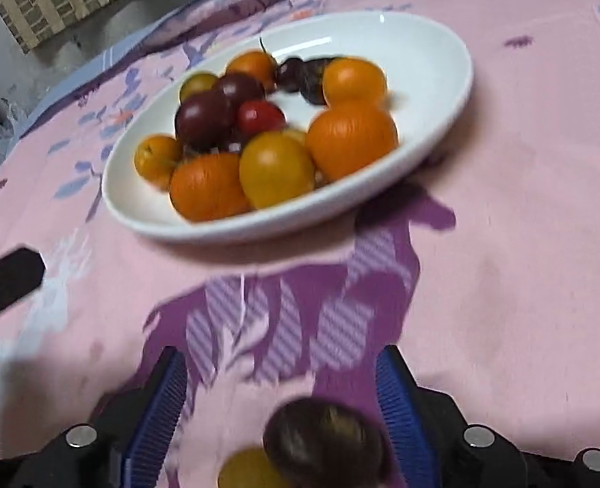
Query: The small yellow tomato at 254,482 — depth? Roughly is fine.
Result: 12 cm
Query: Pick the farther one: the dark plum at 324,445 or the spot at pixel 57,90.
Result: The spot at pixel 57,90
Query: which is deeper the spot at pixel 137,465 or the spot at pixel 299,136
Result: The spot at pixel 299,136
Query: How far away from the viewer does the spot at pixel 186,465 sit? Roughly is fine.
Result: 15 cm
